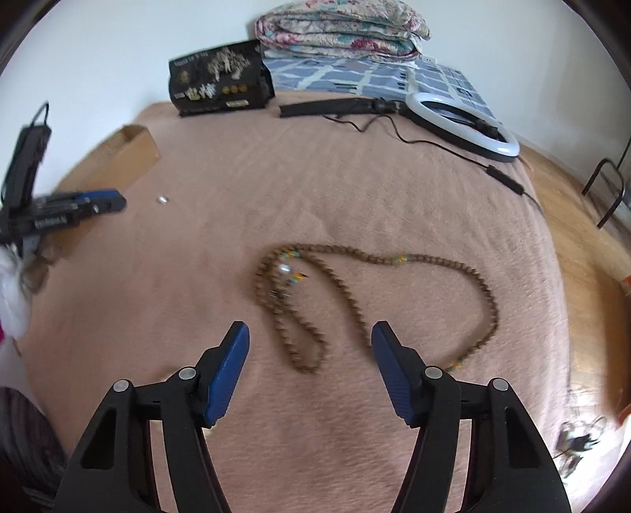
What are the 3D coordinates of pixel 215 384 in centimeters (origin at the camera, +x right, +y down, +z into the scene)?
(-3.1, 4.0, 6.8)

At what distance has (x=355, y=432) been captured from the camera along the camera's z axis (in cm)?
13.0

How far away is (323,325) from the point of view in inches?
6.79

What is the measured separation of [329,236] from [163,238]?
0.179 metres

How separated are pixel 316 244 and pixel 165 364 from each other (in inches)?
6.55

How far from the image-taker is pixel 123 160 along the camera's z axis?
0.884 ft

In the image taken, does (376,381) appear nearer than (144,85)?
Yes

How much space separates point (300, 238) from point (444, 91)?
2.443 feet

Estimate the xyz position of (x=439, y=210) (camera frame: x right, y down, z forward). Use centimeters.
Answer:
(13.9, -5.5, 22.8)

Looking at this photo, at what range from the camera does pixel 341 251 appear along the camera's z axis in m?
0.205

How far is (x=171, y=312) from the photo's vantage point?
0.184m

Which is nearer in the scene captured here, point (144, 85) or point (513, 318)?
point (513, 318)

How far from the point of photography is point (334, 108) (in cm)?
35.4

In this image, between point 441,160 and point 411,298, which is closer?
point 411,298

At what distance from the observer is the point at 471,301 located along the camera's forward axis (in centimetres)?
17.2

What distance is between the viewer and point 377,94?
0.459m

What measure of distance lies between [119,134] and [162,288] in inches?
16.44

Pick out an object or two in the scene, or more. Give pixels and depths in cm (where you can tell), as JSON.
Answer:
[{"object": "white bead", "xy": [285, 270], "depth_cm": 19.6}, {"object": "long brown bead necklace", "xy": [344, 287]}]
